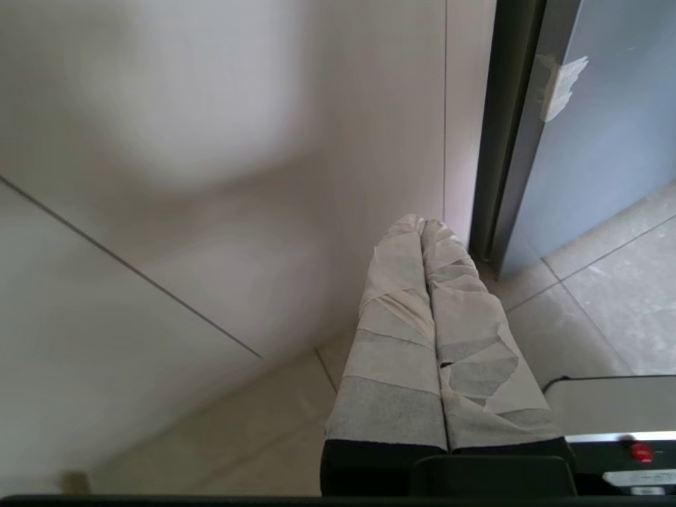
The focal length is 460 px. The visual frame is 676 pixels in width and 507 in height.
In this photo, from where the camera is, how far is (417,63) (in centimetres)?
54.1

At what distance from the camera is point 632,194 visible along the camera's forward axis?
1034mm

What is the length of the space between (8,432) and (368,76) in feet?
2.698

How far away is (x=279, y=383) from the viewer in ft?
3.742

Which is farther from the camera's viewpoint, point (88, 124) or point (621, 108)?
point (621, 108)

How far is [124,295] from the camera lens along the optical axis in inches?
26.08

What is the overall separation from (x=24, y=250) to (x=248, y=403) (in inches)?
28.14

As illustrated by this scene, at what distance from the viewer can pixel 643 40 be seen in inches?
21.43

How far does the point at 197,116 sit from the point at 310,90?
0.121 meters

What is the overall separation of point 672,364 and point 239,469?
1.008m

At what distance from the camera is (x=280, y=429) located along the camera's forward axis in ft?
3.602

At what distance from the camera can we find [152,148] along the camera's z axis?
1.593 feet

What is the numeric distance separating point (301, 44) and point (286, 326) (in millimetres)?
638

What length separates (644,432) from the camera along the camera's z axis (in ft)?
2.192

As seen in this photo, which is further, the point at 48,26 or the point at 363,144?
the point at 363,144

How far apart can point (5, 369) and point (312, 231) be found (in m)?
0.462

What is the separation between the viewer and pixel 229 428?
43.61 inches

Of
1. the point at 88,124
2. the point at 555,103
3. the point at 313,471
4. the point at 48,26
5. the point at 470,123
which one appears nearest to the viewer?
the point at 48,26

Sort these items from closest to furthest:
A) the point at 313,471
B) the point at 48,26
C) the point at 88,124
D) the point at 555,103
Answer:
the point at 48,26 → the point at 88,124 → the point at 555,103 → the point at 313,471

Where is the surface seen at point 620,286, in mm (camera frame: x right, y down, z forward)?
(685, 79, 1068)

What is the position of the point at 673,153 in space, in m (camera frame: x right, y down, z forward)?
(0.721, -0.215, 0.936)

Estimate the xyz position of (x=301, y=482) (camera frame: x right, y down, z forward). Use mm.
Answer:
(-81, 512, 1042)

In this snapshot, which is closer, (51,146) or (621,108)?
(51,146)
